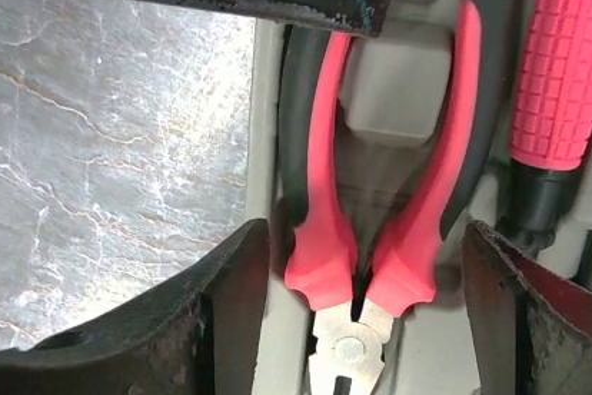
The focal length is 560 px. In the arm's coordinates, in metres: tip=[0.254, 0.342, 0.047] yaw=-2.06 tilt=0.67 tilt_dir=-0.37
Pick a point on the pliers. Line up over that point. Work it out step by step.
Pliers: pixel (348, 362)
Where the gripper would land: (372, 206)
Gap right in the image ≈ -0.006 m
Gap up in the image ≈ -0.046 m
Image right, in the arm's axes = (cos(yaw), sin(yaw)) = (cos(-2.06), sin(-2.06)) = (-0.470, -0.883)
Image up, in the arm's axes = (-sin(yaw), cos(yaw)) = (0.883, -0.470)
Move = gap right × image right + gap up × image up = -0.006 × (-0.470, -0.883) + (-0.046) × (0.883, -0.470) = (-0.038, 0.027) m
Goal = tip + move = (0.254, 0.342) + (-0.038, 0.027) = (0.216, 0.369) m
Distance to move = √((-0.038)² + 0.027²) = 0.047 m
Lined up before the move (within 0.02 m)? 0.047 ≥ 0.02, so no
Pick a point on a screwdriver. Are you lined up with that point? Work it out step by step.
Screwdriver: pixel (569, 47)
Where the gripper would land: (372, 206)
Gap right in the image ≈ 0.052 m
Gap up in the image ≈ 0.048 m
Image right, in the arm's axes = (cos(yaw), sin(yaw)) = (cos(-2.06), sin(-2.06)) = (-0.470, -0.883)
Image up, in the arm's axes = (-sin(yaw), cos(yaw)) = (0.883, -0.470)
Move = gap right × image right + gap up × image up = 0.052 × (-0.470, -0.883) + 0.048 × (0.883, -0.470) = (0.018, -0.068) m
Goal = tip + move = (0.254, 0.342) + (0.018, -0.068) = (0.272, 0.274) m
Distance to move = √(0.018² + (-0.068)²) = 0.070 m
Lined up (within 0.02 m)? 0.070 ≥ 0.02, so no
